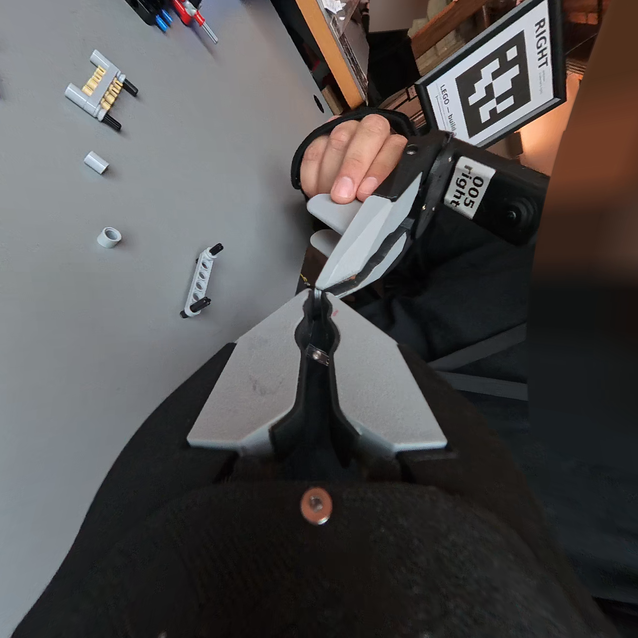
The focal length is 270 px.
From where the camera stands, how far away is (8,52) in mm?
125

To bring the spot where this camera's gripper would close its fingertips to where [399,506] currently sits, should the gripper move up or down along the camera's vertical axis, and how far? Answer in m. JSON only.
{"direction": "down", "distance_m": 0.050}

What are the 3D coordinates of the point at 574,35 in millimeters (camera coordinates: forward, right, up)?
(3766, 3588, 3994)

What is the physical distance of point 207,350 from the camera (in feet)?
0.530

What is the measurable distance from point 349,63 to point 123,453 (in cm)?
77.8

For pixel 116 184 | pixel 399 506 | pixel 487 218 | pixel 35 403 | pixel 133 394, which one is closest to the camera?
pixel 399 506

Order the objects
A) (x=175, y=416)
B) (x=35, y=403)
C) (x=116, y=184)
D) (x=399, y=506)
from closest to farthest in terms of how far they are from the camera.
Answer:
(x=399, y=506)
(x=175, y=416)
(x=35, y=403)
(x=116, y=184)

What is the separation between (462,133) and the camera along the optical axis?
74.2cm

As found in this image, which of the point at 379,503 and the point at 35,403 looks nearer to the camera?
the point at 379,503

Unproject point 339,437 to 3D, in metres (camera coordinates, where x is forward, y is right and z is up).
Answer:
(0.073, 0.006, -0.032)

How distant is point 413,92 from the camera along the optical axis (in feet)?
11.362

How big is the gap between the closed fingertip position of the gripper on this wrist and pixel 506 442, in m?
0.236

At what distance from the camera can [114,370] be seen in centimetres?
12.0

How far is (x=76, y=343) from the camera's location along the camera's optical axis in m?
0.112

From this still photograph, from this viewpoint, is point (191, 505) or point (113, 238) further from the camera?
point (113, 238)

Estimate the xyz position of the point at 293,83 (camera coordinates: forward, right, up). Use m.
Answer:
(0.450, -0.043, 0.395)

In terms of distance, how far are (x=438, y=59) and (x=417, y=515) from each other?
686.9cm

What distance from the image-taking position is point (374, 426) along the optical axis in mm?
68

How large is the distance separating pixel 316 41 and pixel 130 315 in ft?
2.211

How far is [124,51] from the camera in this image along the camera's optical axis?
18.1 cm

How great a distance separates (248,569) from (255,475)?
1.6 cm

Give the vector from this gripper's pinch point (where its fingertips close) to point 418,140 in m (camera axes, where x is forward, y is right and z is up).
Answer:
(0.014, 0.062, 0.096)

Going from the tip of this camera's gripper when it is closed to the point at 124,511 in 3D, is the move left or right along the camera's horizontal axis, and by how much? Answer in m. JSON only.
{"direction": "left", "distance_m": 0.038}

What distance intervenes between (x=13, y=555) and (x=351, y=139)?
0.256 meters

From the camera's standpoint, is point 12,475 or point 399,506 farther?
point 12,475

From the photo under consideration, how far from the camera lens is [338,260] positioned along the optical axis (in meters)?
0.148

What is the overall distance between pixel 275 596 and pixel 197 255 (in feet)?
0.581
